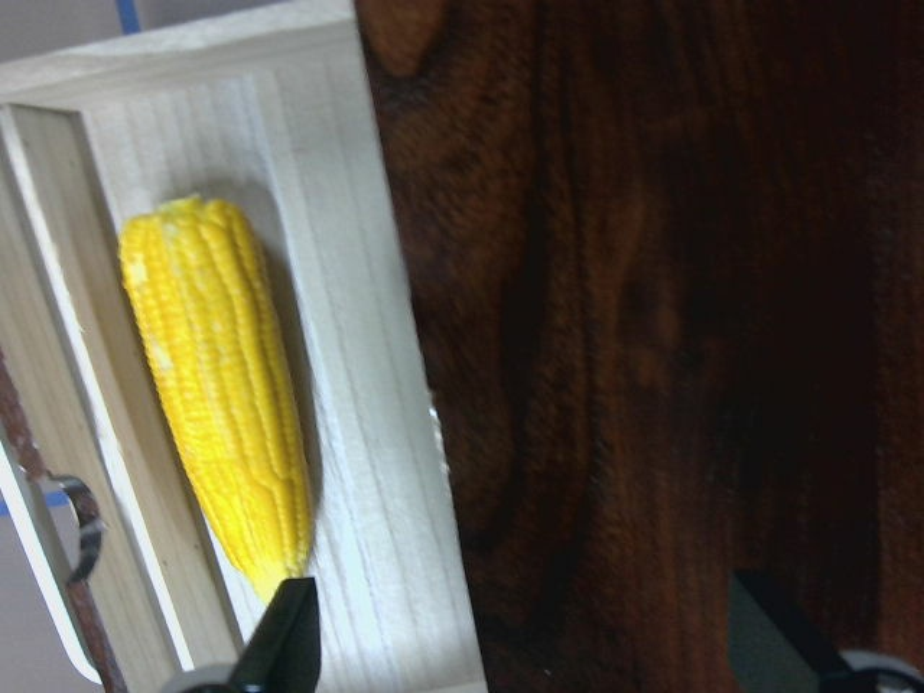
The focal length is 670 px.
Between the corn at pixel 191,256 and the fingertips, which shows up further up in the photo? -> The corn at pixel 191,256 is further up in the photo.
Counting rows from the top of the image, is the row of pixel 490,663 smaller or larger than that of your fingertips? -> The row number is larger for pixel 490,663.
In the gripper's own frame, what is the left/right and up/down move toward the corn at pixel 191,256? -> Move the gripper 11.2 cm left and 8.1 cm up.
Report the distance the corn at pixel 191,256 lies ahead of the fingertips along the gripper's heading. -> Close to 9.1 cm.
